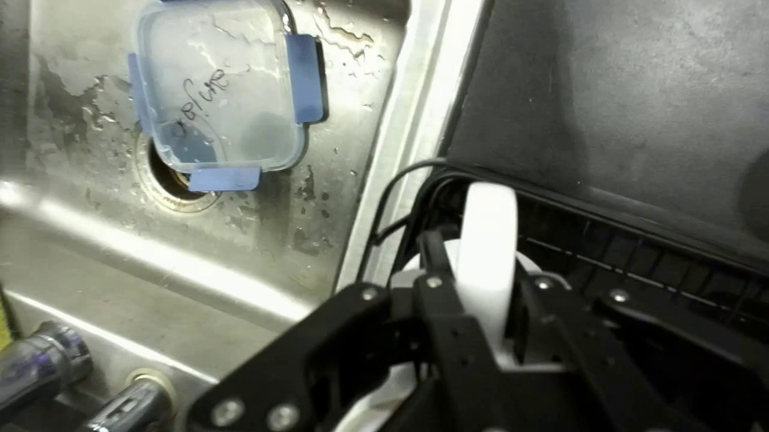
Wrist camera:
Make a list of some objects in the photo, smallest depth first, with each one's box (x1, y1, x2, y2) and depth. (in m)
1. black wire dish rack: [359, 160, 769, 432], 0.251 m
2. chrome faucet: [0, 322, 93, 425], 0.371 m
3. clear plastic container lid: [134, 0, 305, 173], 0.443 m
4. stainless steel sink: [0, 0, 484, 410], 0.532 m

